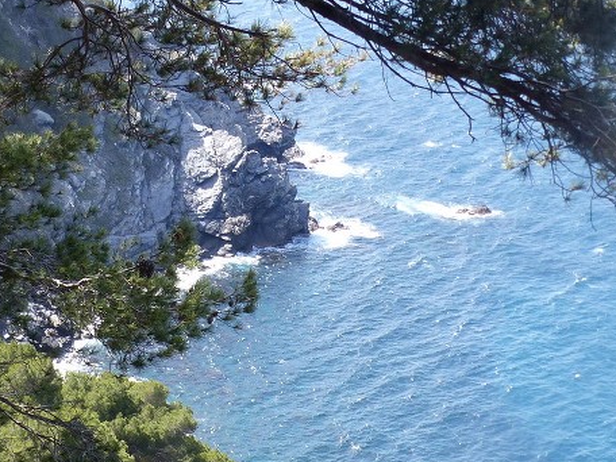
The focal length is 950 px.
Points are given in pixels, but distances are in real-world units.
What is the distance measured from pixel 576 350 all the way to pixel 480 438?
5912mm

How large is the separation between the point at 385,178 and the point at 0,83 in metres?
42.5

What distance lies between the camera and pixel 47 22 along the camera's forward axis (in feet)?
156

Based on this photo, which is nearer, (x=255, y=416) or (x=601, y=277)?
(x=255, y=416)

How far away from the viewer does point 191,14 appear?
5.70 m

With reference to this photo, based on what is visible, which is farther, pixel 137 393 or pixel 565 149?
pixel 137 393

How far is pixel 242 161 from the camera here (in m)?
46.4

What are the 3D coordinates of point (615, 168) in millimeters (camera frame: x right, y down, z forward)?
(1498, -306, 4864)

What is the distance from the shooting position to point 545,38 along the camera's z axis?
4797 mm

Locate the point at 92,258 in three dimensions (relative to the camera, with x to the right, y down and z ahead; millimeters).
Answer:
(-1362, 175, 5899)

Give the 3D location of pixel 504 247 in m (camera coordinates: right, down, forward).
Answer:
(8.17, 0.73, 40.99)

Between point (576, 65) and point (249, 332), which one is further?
point (249, 332)

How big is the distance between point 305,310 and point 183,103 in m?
16.2

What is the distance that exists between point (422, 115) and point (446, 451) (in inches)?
1167

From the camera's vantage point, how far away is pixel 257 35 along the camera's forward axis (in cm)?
593

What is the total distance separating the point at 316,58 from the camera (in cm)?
612

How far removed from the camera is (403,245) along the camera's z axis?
42.0m

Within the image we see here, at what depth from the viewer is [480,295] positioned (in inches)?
1483

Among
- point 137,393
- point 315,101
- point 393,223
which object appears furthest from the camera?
point 315,101

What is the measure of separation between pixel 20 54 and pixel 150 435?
30.3 metres

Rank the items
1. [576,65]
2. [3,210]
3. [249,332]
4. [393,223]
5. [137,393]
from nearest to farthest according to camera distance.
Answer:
[576,65] → [3,210] → [137,393] → [249,332] → [393,223]

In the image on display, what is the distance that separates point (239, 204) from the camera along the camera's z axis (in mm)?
45101

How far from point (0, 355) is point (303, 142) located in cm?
4113
